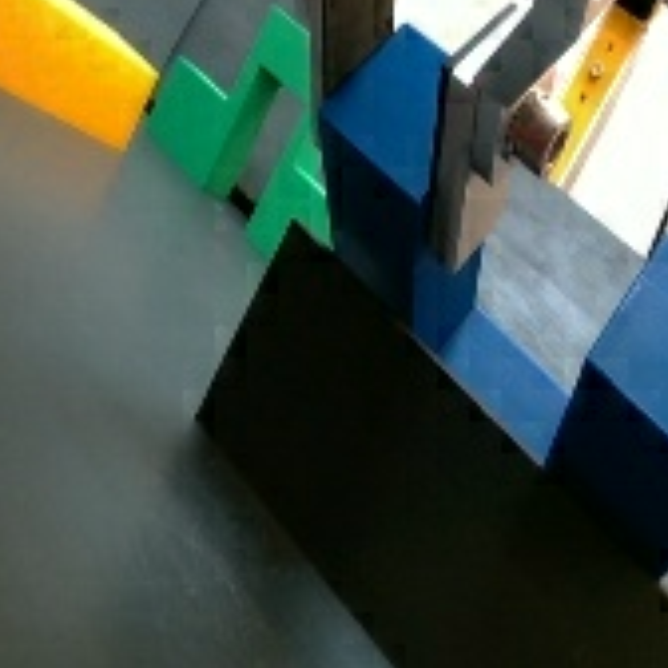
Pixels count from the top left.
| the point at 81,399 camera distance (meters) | 0.139 |
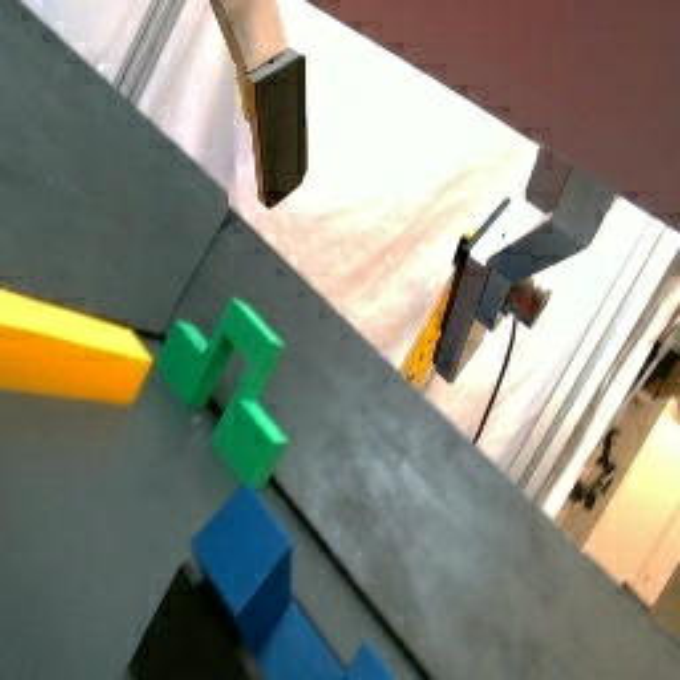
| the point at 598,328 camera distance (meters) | 0.532 |
